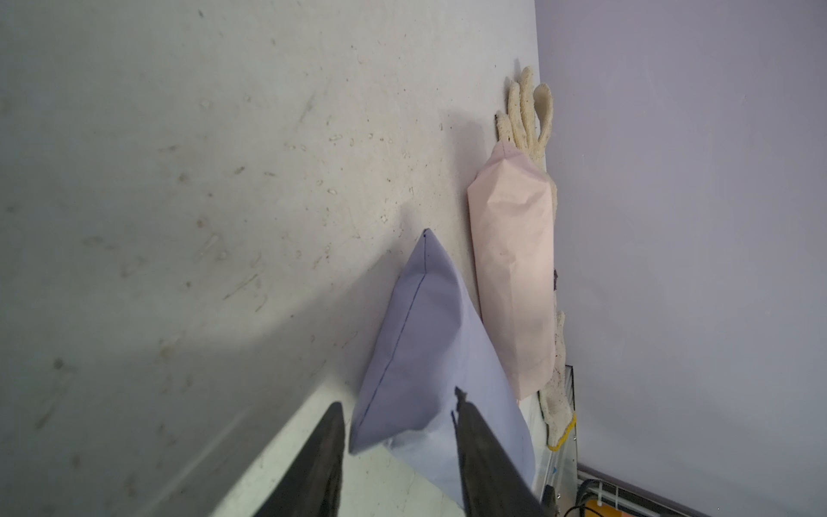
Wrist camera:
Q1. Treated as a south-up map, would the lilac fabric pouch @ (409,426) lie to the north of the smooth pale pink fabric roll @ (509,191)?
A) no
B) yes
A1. B

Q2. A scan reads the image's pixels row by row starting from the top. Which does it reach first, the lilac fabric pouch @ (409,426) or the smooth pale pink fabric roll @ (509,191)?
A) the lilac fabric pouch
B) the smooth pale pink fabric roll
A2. B

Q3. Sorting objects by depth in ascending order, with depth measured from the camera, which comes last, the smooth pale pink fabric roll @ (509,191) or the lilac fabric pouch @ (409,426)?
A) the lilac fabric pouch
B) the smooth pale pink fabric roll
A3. B

